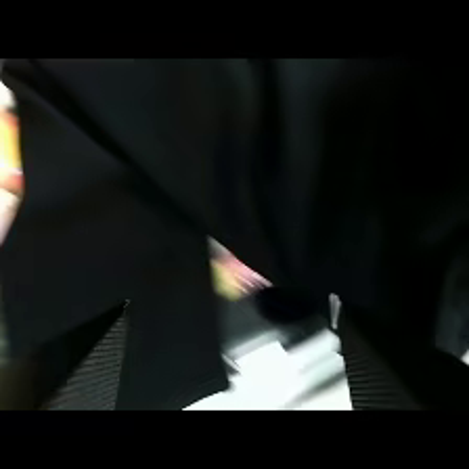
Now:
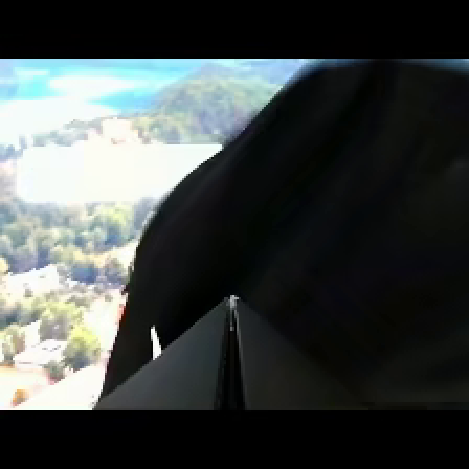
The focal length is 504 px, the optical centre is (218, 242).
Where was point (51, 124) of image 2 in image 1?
out of view
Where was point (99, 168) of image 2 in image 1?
out of view
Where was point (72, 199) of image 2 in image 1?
out of view
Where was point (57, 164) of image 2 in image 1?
out of view
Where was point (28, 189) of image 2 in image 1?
out of view
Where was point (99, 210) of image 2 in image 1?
out of view
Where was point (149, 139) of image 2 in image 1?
out of view
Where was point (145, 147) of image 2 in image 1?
out of view
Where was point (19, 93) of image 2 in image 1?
out of view
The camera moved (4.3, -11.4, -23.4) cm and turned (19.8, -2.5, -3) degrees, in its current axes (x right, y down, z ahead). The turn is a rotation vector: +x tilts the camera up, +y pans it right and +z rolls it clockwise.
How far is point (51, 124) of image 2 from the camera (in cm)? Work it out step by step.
Same point in image 1: out of view, so can't triangulate
Depth by eye ~ 54.1 cm
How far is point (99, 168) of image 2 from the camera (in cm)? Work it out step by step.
Same point in image 1: out of view, so can't triangulate
Depth by eye ~ 55.3 cm
